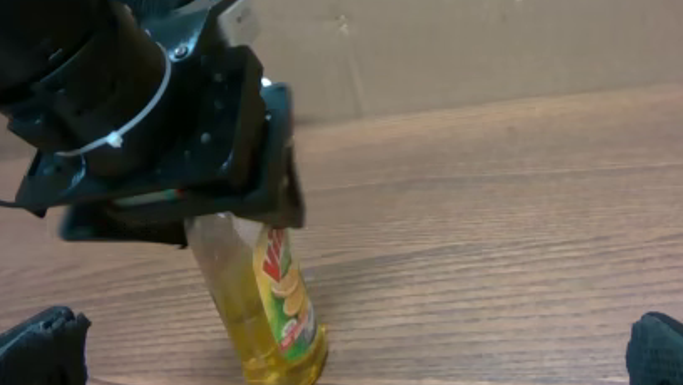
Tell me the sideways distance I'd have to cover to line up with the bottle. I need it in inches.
left 2.4 inches

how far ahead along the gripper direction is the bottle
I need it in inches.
about 5.9 inches

